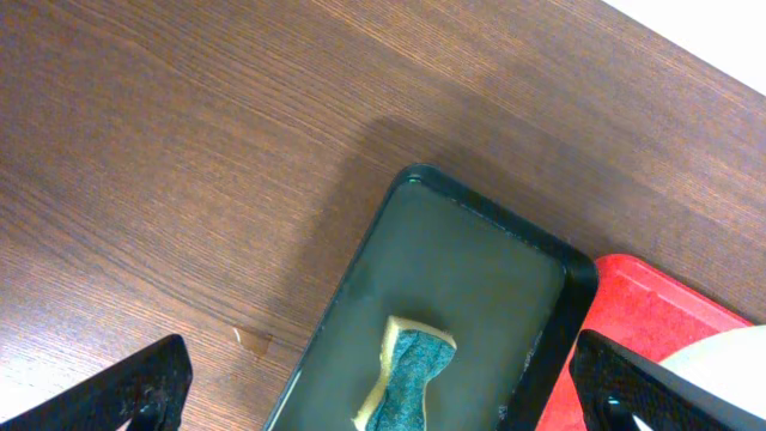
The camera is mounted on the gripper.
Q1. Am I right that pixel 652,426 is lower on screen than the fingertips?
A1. yes

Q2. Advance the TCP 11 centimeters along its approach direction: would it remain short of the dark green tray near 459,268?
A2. yes

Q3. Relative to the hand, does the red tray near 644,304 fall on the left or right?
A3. right

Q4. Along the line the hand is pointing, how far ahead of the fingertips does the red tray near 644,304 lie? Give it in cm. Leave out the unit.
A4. 21.7

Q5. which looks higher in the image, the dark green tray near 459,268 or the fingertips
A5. the dark green tray near 459,268

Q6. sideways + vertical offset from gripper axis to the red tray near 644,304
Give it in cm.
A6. 24.3 to the right, 16.0 down

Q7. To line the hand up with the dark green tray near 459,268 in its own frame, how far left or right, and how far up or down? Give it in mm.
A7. 64 to the right, 115 down

